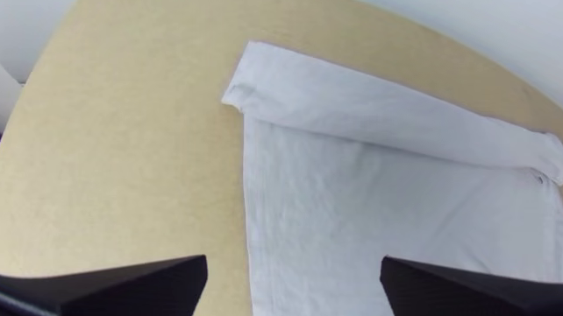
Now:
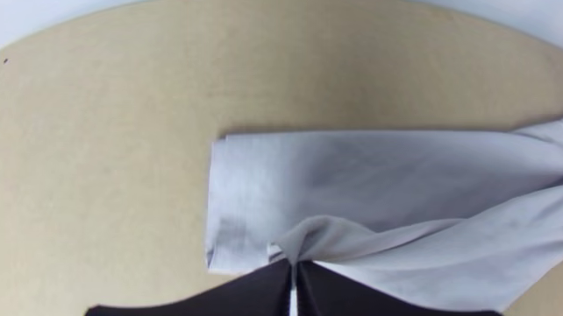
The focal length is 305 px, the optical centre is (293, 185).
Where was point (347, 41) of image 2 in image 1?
[351, 25]
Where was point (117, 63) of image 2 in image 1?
out of view
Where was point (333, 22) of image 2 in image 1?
[344, 13]
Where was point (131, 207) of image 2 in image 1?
[180, 64]
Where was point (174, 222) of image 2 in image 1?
[206, 79]
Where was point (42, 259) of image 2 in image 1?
[96, 81]
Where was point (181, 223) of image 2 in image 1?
[211, 80]
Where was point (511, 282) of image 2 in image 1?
[462, 217]
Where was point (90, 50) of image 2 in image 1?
out of view
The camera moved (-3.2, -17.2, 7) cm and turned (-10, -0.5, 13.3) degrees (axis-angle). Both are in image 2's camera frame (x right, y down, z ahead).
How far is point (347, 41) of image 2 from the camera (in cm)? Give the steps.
Same point in image 1: (351, 25)
Lens distortion: too large to triangulate
Estimated depth ≈ 28.9 cm
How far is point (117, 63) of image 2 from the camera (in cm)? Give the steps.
Same point in image 1: out of view, so can't triangulate
Estimated depth ≈ 23.5 cm
